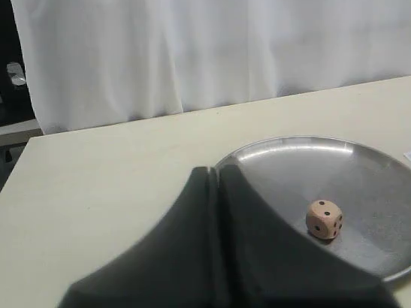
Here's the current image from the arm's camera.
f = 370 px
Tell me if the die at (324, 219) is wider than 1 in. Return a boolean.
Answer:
true
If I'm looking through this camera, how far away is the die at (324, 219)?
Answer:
About 14.5 in from the camera.
